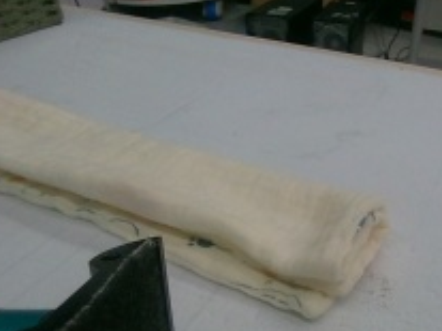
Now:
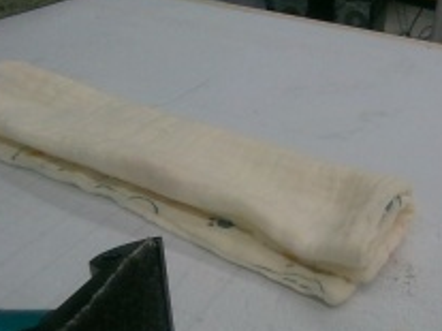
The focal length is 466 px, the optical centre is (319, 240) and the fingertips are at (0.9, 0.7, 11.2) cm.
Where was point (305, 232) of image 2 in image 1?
[282, 249]
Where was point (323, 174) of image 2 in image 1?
[300, 192]
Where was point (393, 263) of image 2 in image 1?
[369, 277]
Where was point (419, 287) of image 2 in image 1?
[394, 299]
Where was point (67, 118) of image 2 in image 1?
[48, 144]
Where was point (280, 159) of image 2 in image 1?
[258, 179]
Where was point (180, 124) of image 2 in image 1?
[160, 148]
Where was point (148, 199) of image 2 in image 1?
[129, 221]
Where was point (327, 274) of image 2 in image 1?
[305, 289]
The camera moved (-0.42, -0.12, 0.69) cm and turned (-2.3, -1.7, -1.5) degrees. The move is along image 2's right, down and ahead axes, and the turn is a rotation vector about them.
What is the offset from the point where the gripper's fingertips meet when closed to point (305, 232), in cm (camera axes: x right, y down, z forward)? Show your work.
In image 1: (282, 249)
Lens distortion: small
With the camera's turn undone = (282, 249) rotated by (2.3, 1.7, 1.5) degrees = (296, 230)
Shift in x = 296 - 305 = -9 px, too small to triangulate
Depth by eye ~ 20.5 cm
Right of the camera = (x - centre x) * depth / focal length = (305 - 319) * 20.5 / 466 = -0.6 cm
Down from the camera = (y - centre y) * depth / focal length = (232 - 240) * 20.5 / 466 = -0.4 cm
Offset = (right, down, depth) - fingertips = (-0.6, -0.4, 20.5) - (0.9, 0.7, 11.2) = (-1.5, -1.1, 9.3) cm
Between the fingers? no
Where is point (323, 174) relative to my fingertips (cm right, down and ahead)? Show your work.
In image 1: (300, 192)
Lens distortion: small
With the camera's turn undone = (300, 192) rotated by (2.3, 1.7, 1.5) degrees = (315, 173)
Shift in x = 315 - 323 = -8 px, too small to triangulate
Depth by eye ~ 23.9 cm
Right of the camera = (x - centre x) * depth / focal length = (323 - 319) * 23.9 / 466 = 0.2 cm
Down from the camera = (y - centre y) * depth / focal length = (174 - 240) * 23.9 / 466 = -3.4 cm
Offset = (right, down, depth) - fingertips = (0.2, -3.4, 23.9) - (0.9, 0.7, 11.2) = (-0.7, -4.1, 12.7) cm
Between the fingers? no
